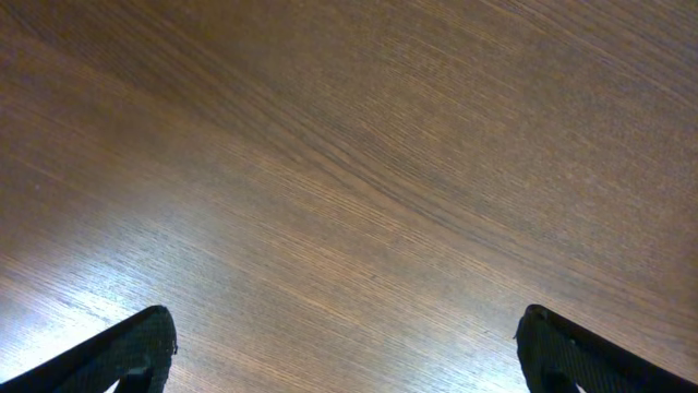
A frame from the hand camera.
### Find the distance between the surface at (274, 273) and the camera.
296 mm

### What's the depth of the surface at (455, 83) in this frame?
269 mm

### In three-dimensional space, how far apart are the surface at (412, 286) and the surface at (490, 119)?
147 mm

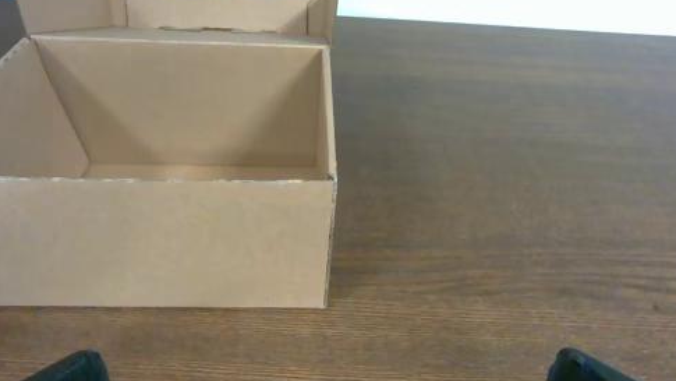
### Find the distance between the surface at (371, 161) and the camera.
374 mm

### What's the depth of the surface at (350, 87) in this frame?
462 mm

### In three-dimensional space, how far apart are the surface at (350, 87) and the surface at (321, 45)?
133 mm

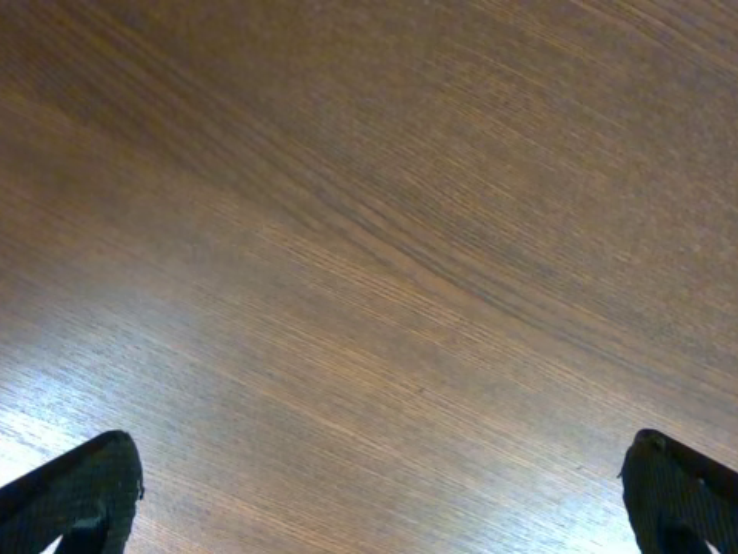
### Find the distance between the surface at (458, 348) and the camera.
287 mm

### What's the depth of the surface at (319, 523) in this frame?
309 mm

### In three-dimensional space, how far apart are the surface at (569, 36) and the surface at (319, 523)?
316 mm

